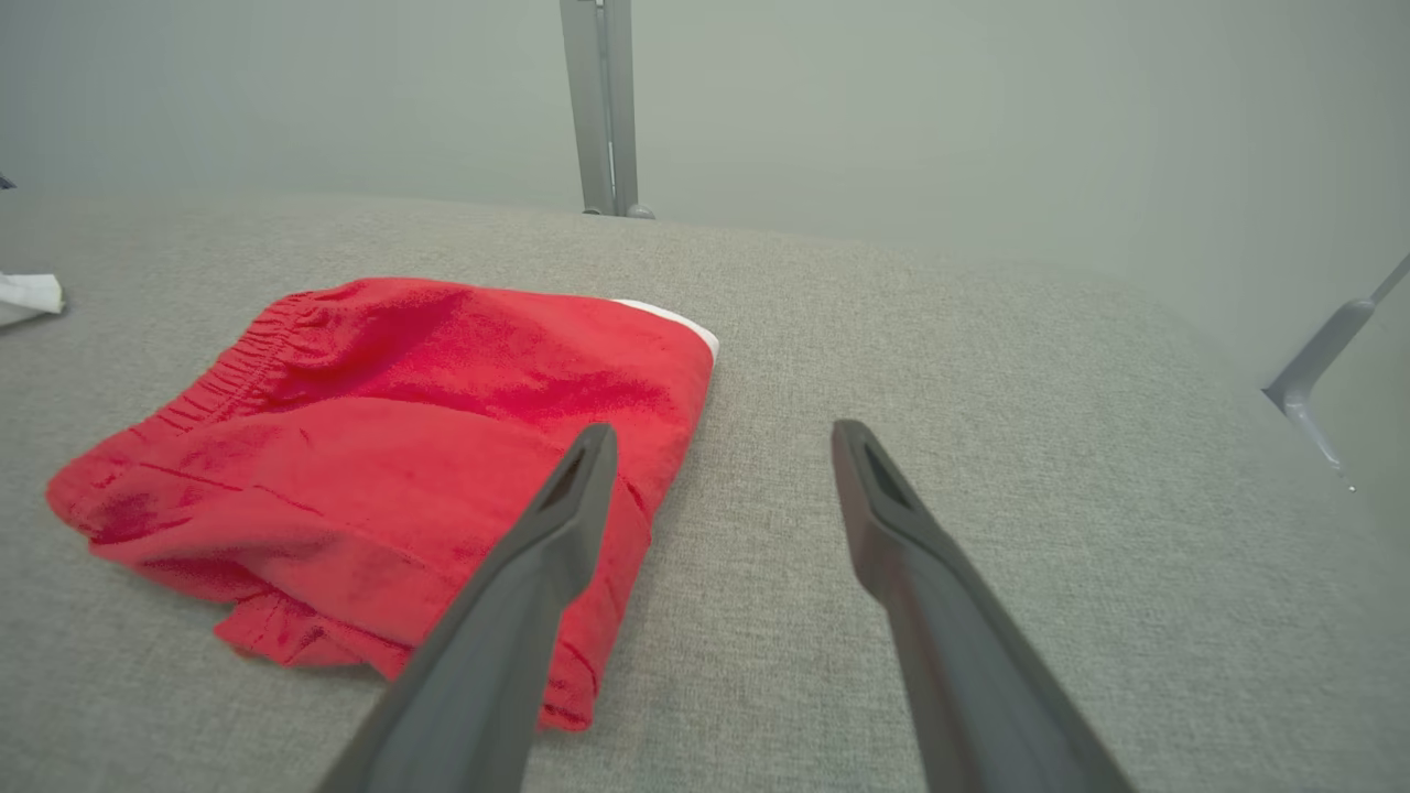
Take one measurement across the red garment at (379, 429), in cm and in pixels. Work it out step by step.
Actual size ≈ 13.2 cm
Endpoints: (325, 664), (414, 280)
Size in pixels = √((414 − 325)² + (664 − 280)²) = 394 px
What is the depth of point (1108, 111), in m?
0.554
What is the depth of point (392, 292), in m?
0.204
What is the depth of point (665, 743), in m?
0.151
